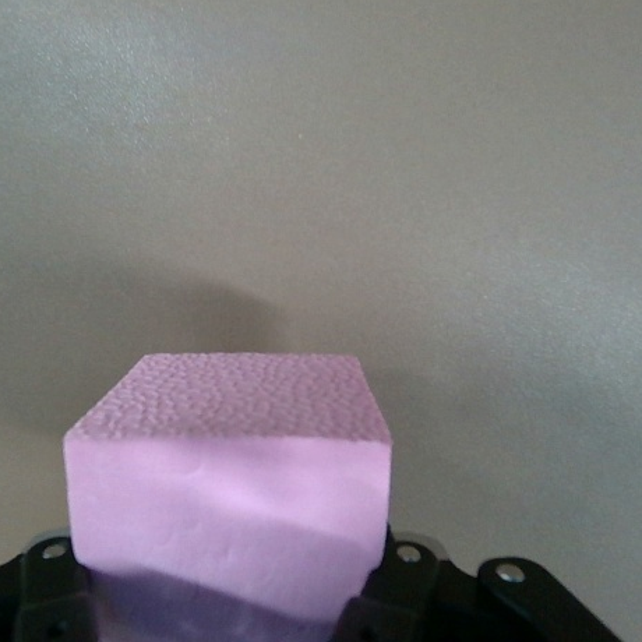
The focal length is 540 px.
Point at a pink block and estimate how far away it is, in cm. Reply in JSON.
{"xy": [228, 475], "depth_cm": 10.1}
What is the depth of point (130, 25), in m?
0.186
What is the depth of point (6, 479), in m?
0.217
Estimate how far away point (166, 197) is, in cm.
19.6
